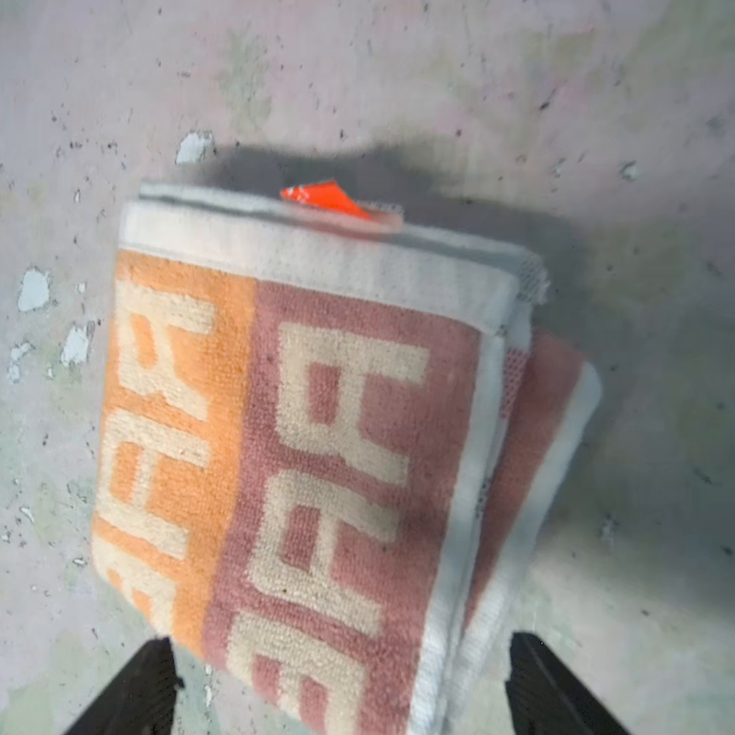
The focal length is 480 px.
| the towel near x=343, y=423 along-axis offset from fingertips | 0.047 m. |
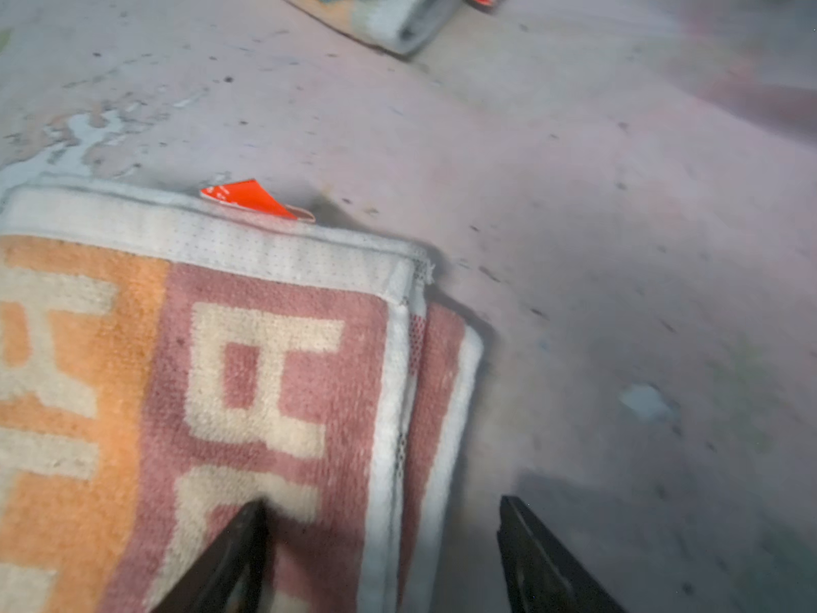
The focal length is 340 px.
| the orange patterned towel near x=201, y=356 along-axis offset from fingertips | 0.019 m. |
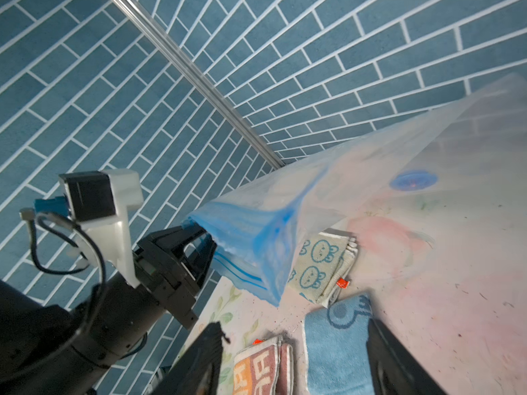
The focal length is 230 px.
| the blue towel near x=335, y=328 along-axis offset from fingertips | 0.191 m. |
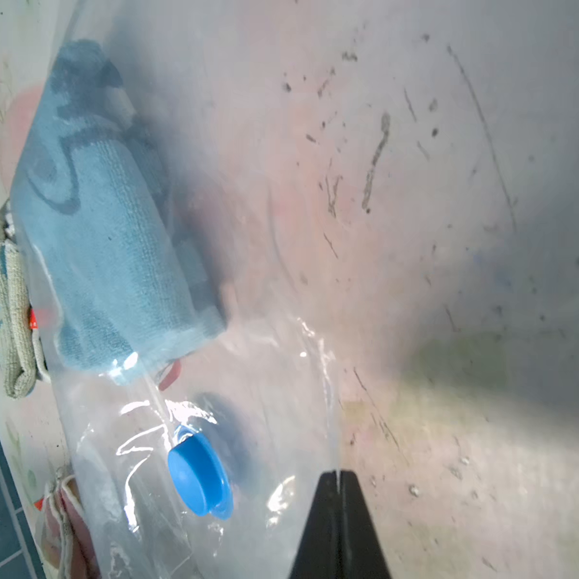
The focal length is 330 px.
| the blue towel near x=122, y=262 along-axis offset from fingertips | 0.075 m. |
